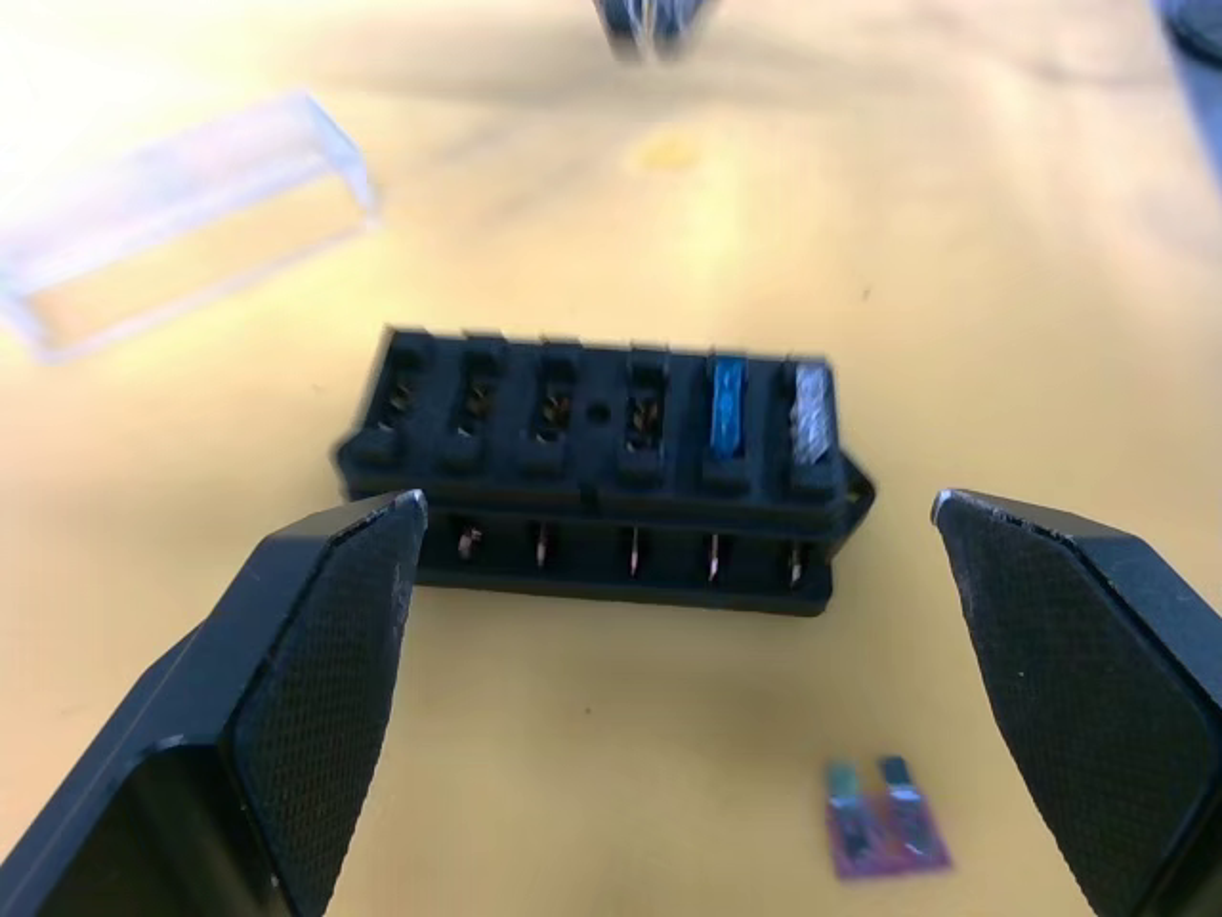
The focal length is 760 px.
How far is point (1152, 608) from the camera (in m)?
0.065
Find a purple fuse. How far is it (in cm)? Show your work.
Location: (873, 824)
Edges: (826, 824), (931, 812)
Apparent size = sqrt((931 - 826)^2 + (824 - 812)^2) = 106 px
True size: about 1.7 cm
Distance = focal length * true size / apparent size = 760 * 1.7 / 106 = 12.2 cm
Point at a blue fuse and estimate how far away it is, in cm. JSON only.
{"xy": [736, 405], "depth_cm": 13.4}
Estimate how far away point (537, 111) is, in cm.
23.9
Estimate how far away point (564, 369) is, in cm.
14.3
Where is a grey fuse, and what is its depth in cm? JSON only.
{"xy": [812, 409], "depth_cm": 13.4}
